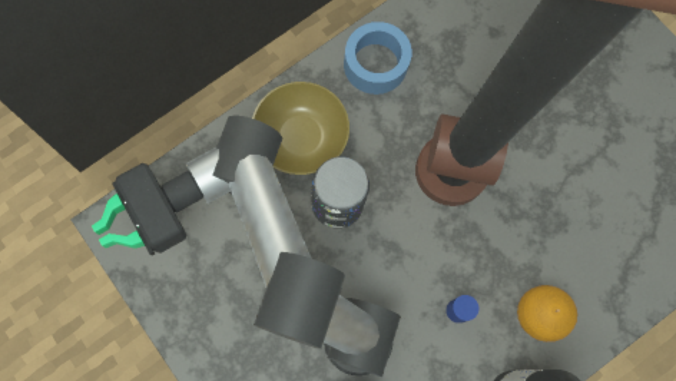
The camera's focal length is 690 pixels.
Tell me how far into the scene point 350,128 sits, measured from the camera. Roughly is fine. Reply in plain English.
From where the picture was taken, point 350,128 is about 1167 mm away.
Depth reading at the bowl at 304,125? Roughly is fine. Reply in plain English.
The bowl at 304,125 lies at roughly 1160 mm from the camera.
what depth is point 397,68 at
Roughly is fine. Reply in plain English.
Point 397,68 is at a depth of 1146 mm.
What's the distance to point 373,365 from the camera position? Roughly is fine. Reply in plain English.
In this image, the depth of point 373,365 is roughly 910 mm.
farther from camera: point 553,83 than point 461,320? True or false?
false
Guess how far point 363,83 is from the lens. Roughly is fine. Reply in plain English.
Point 363,83 has a depth from the camera of 1156 mm.
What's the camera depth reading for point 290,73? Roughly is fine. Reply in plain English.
The distance from the camera to point 290,73 is 1188 mm.
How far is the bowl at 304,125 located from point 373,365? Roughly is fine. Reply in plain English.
Straight-line distance, the bowl at 304,125 to point 373,365: 434 mm.
